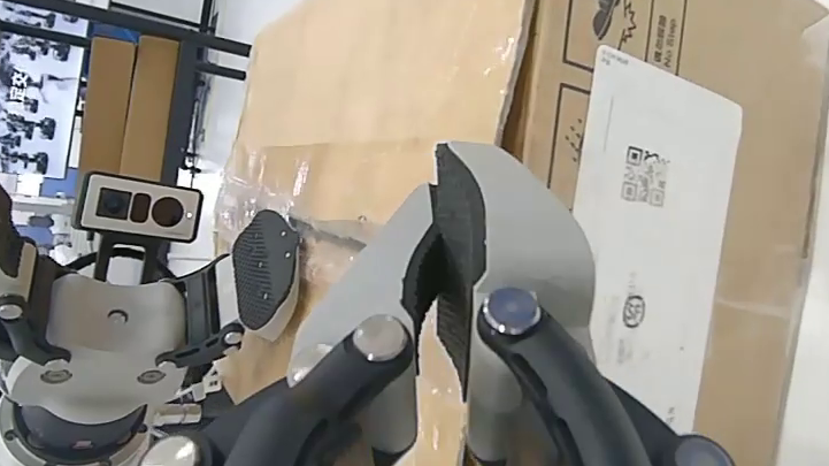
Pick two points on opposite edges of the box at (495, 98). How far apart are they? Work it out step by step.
Actual size ≈ 27.0 cm
Opposite edges: (305, 0), (808, 259)
Size in pixels = √((808 − 305)² + (259 − 0)²) = 566 px
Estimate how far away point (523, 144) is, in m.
0.15
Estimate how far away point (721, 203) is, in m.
0.20
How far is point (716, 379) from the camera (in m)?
0.20
